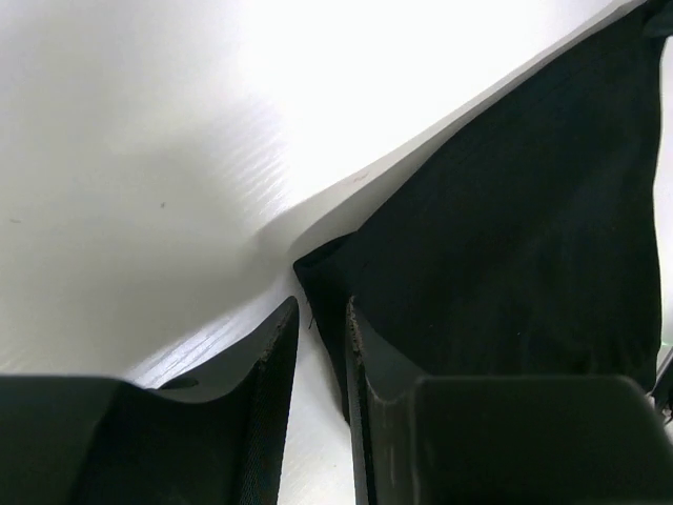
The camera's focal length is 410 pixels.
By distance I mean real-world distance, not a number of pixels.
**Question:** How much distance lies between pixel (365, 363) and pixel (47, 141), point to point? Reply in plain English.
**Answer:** Measured point to point, pixel (365, 363) and pixel (47, 141) are 0.100 m apart.

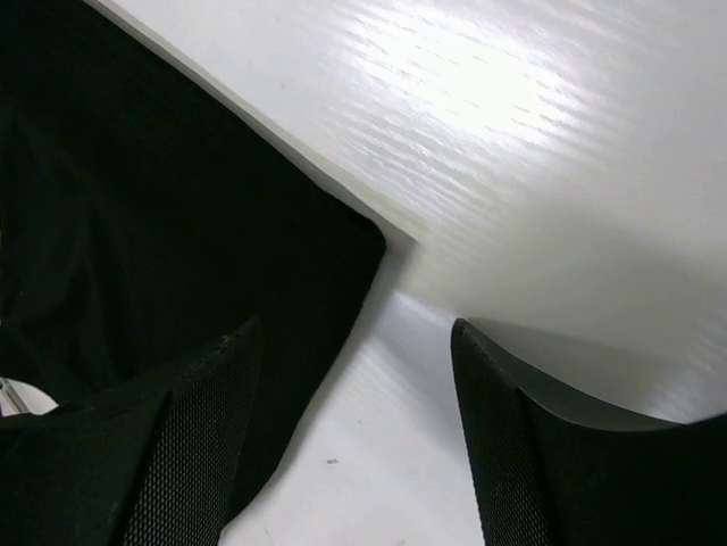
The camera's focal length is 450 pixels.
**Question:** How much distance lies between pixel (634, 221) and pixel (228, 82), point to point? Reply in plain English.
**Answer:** Measured point to point, pixel (634, 221) and pixel (228, 82) are 0.157 m apart.

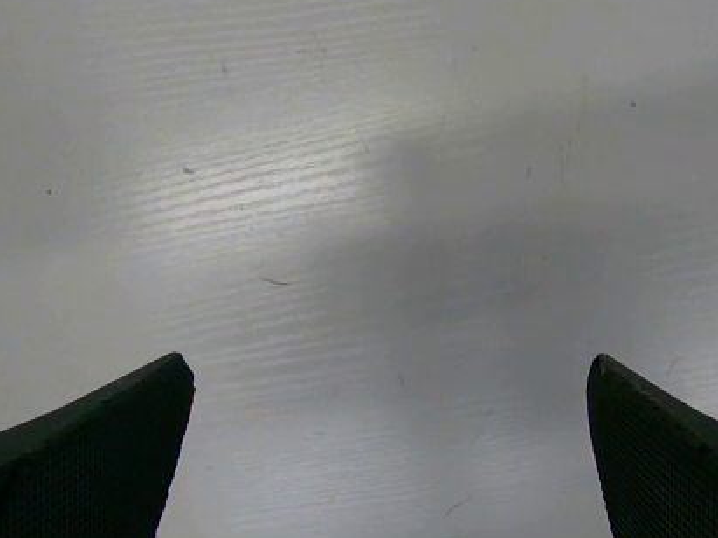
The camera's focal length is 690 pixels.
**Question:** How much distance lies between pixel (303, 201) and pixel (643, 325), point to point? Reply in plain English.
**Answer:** Measured point to point, pixel (303, 201) and pixel (643, 325) are 0.153 m apart.

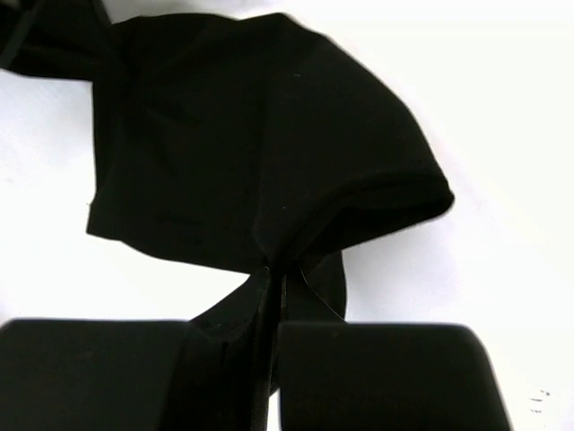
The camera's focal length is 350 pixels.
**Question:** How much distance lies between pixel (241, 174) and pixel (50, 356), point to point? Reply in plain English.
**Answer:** Measured point to point, pixel (241, 174) and pixel (50, 356) are 0.240 m apart.

